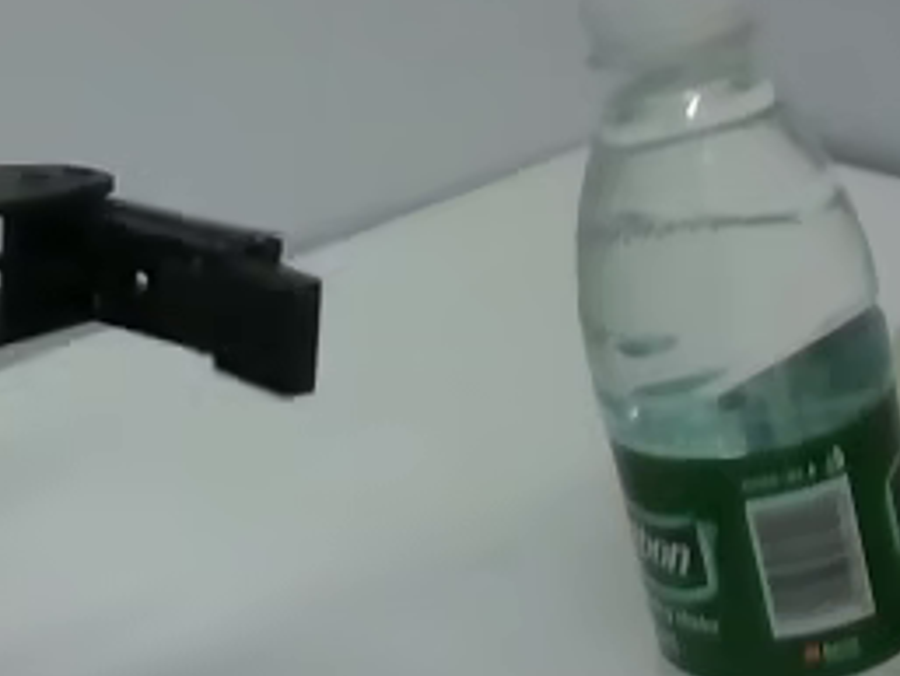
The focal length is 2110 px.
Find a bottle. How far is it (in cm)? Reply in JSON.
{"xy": [747, 432], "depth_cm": 40.5}
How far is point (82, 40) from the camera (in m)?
0.85
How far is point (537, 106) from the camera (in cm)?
94.2
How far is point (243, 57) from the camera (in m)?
0.88
